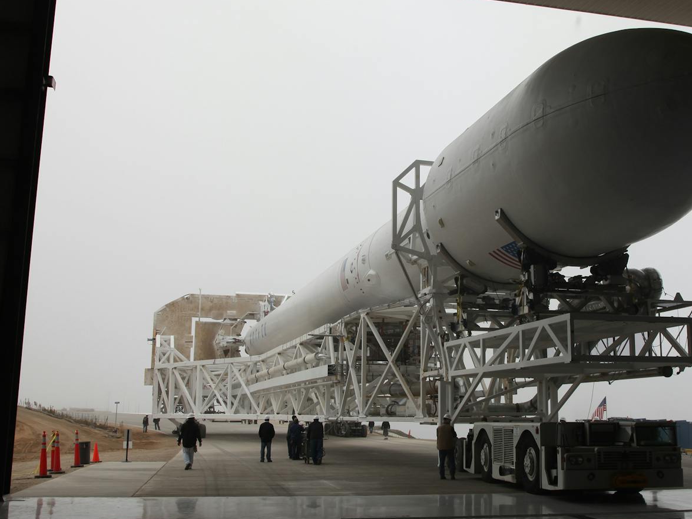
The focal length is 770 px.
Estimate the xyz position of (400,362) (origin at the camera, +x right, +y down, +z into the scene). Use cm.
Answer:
(126, 239, 1774)

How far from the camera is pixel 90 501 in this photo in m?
10.6

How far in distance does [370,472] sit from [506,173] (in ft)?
24.1

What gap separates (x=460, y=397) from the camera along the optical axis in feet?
45.0

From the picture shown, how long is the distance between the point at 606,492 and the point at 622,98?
617 centimetres

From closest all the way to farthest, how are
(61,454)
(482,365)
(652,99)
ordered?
(652,99) → (482,365) → (61,454)

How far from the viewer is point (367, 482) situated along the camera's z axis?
12969 mm

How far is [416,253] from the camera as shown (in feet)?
44.1

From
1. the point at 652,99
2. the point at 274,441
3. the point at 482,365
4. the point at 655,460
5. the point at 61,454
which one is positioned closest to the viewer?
the point at 652,99

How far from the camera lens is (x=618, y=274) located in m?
10.4

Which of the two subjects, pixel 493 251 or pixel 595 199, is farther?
pixel 493 251

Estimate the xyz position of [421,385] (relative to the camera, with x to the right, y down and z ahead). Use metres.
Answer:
(1.51, 2.50, 15.14)

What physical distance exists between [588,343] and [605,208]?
353cm

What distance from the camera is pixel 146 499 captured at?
35.2ft

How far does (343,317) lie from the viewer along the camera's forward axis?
62.5 feet

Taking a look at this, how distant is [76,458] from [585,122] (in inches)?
520

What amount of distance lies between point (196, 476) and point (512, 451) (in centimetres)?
613

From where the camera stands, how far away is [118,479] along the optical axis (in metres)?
13.7

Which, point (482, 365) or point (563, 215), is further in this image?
point (482, 365)

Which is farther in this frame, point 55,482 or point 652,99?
point 55,482

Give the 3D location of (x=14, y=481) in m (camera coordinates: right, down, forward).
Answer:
(-5.72, 3.86, 14.07)

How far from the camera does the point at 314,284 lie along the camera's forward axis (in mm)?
21325

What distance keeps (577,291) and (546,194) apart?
1.67 metres
